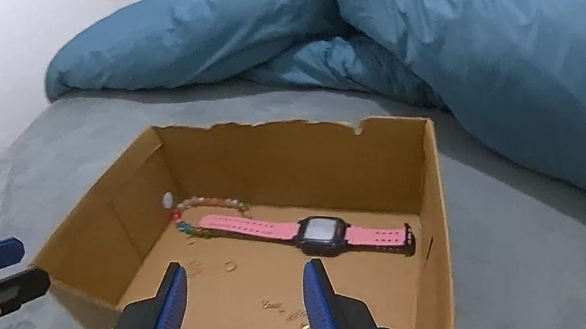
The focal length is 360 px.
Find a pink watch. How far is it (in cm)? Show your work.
Location: (319, 235)
Opposite edges: (306, 253), (307, 217)
Span in the image = sqrt((307 - 306)^2 + (253 - 217)^2) = 36 px
Physical span ≈ 3.6 cm
Depth = focal length * physical span / span in the image = 360 * 3.6 / 36 = 36.0 cm
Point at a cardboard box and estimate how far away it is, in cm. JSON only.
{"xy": [374, 174], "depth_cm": 33.2}
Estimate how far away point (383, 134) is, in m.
0.305
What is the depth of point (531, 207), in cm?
31.1
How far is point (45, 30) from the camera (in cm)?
149.8
